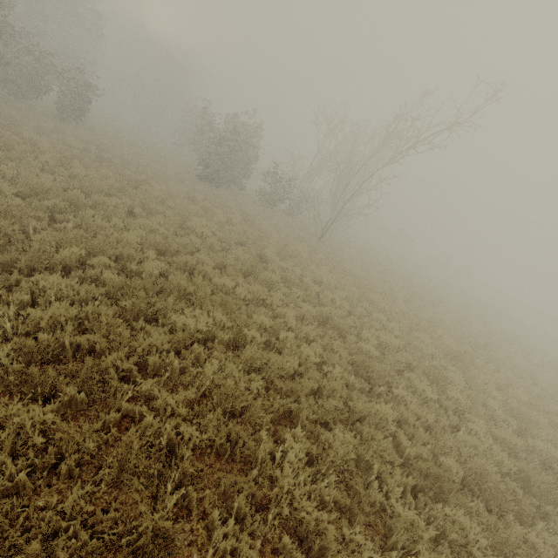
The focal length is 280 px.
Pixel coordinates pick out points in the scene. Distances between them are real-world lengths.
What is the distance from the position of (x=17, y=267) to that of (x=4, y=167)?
528 cm

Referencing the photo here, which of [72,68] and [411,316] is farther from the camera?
[72,68]

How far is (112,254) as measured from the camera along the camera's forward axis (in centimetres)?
704

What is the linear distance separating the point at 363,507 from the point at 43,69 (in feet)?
95.8

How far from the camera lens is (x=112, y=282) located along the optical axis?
5941mm

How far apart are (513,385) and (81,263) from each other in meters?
14.5

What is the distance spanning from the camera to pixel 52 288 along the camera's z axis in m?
4.95

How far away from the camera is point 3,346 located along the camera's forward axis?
11.6 feet

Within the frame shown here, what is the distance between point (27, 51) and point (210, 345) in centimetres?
2696

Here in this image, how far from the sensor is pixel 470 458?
19.2 feet

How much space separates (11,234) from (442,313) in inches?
738

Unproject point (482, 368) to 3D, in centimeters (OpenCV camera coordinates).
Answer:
(791, 347, 1084)

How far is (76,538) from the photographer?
8.55 ft

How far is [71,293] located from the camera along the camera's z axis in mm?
5027

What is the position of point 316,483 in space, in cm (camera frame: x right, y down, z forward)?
(53, 292, 398)

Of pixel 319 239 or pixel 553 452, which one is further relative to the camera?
pixel 319 239

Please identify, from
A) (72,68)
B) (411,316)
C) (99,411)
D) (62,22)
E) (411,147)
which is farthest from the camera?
(62,22)

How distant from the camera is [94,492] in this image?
120 inches

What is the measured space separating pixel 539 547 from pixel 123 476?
606 cm

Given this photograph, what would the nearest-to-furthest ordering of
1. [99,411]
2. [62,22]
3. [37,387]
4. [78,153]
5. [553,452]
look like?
[37,387], [99,411], [553,452], [78,153], [62,22]

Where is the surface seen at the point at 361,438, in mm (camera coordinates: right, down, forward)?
(1543, 2997, 5227)

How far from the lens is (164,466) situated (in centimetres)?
354

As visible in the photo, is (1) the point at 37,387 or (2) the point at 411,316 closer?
(1) the point at 37,387
